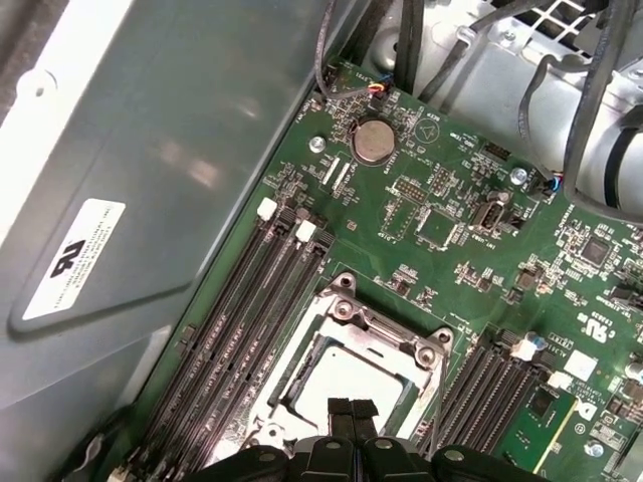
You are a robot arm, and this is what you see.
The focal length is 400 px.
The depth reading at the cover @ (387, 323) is 19.2 centimeters.
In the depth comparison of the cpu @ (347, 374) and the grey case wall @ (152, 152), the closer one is the grey case wall.
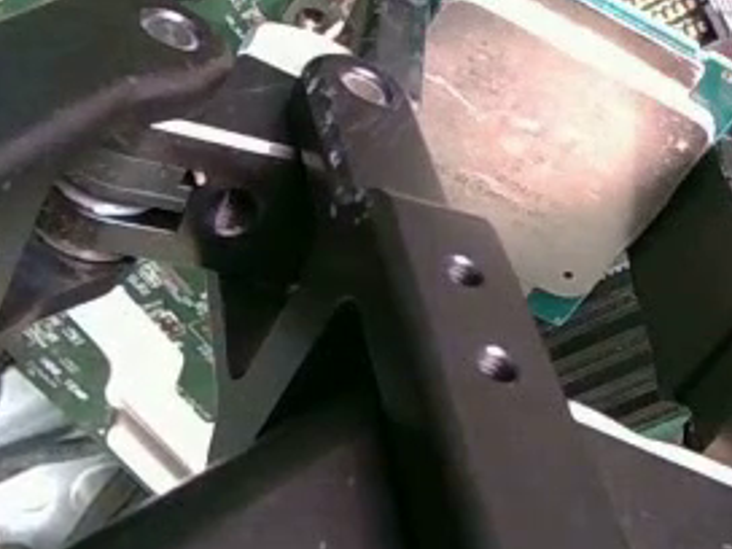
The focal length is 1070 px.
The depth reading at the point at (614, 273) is 19.7 centimeters.
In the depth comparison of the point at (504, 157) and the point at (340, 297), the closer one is the point at (340, 297).
